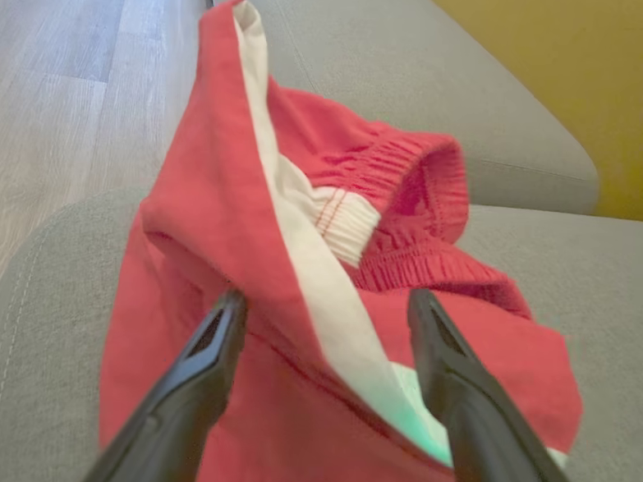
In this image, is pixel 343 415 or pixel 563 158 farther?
pixel 563 158

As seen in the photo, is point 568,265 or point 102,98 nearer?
point 568,265

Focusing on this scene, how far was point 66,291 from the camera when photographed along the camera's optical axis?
0.792 feet

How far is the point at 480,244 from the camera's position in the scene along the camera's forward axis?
0.375 m

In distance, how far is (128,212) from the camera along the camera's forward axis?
29.6cm

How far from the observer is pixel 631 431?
27.0 cm

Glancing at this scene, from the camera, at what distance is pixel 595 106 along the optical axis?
29.69 inches

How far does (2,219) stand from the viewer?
648mm

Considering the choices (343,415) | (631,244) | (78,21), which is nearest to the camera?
(343,415)

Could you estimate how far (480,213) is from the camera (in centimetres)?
43.0

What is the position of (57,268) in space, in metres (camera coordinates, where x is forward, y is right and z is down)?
(0.255, -0.164, 0.017)

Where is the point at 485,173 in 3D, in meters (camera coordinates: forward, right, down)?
(0.569, 0.228, -0.093)

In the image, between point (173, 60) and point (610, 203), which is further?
point (173, 60)

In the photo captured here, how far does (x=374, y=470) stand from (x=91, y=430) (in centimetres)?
13.6

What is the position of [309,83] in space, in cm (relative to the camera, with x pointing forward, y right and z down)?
(54.4, -1.6, -20.9)

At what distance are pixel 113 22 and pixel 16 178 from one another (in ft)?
2.435

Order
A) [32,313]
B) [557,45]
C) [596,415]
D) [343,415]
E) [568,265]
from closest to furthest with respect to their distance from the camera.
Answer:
[343,415]
[32,313]
[596,415]
[568,265]
[557,45]

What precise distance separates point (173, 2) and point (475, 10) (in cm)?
104.3

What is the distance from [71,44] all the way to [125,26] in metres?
0.216

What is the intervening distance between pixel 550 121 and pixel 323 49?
1.442 feet

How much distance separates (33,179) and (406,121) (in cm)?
65.1

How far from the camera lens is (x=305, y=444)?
13.1cm

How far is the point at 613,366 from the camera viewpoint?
30.9 centimetres
